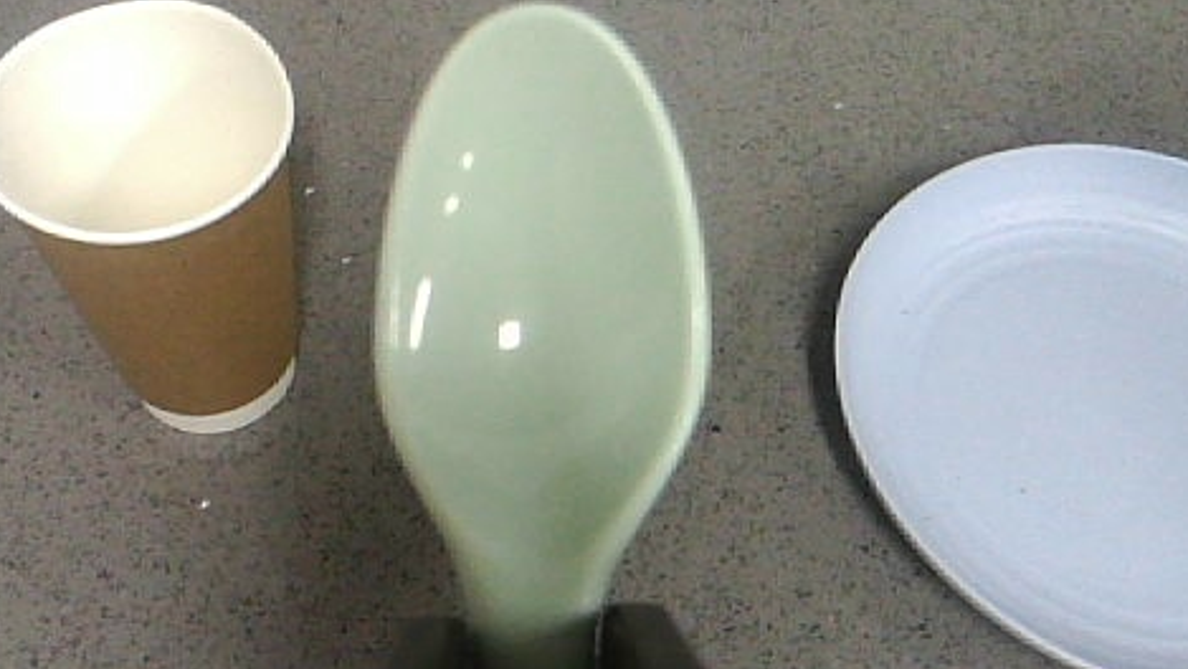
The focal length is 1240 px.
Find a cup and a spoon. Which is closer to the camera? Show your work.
Cup: at (130, 130), depth ≈ 39.3 cm
Spoon: at (540, 302), depth ≈ 12.5 cm
Depths: 12.5 < 39.3
Closer to the camera: spoon
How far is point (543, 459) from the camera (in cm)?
12.2
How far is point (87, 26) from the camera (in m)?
0.367
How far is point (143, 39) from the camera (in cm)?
37.4
